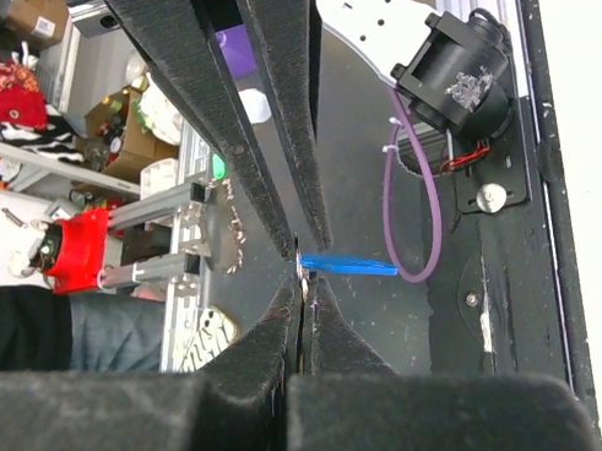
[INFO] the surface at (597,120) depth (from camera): 16 inches
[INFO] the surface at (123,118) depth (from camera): 81 inches
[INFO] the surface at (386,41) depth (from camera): 15 inches
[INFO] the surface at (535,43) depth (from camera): 19 inches
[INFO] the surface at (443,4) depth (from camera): 22 inches
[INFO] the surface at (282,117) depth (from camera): 4 inches
